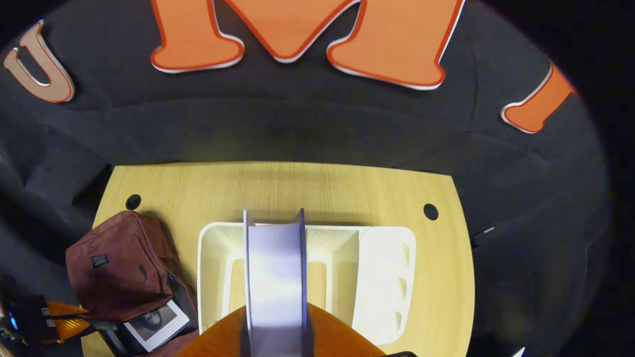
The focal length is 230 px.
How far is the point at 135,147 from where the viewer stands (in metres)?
0.393

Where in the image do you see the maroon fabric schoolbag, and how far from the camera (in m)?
(125, 276), 0.285 m

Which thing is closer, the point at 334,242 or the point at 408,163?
the point at 334,242

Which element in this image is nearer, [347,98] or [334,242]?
[347,98]

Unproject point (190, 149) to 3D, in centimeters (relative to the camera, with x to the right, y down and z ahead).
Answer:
(-27.2, -8.2, 44.3)

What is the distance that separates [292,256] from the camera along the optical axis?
0.101 m

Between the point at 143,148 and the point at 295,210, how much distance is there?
0.401 m

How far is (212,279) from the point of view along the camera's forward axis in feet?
1.092

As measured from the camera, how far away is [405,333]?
1.289 ft

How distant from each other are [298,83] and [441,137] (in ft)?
0.952

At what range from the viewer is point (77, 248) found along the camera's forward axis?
0.885 feet

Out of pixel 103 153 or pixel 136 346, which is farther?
pixel 103 153

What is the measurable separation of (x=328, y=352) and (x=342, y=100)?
32.8cm

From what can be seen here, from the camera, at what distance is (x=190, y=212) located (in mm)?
487

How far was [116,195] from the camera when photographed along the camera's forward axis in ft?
1.537

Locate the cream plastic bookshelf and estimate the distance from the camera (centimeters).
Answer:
(380,280), 31.9 centimeters

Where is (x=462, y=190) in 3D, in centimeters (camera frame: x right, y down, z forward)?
(51.1, 2.1, 67.6)

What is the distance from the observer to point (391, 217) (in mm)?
563

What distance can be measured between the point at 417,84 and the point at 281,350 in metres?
0.344
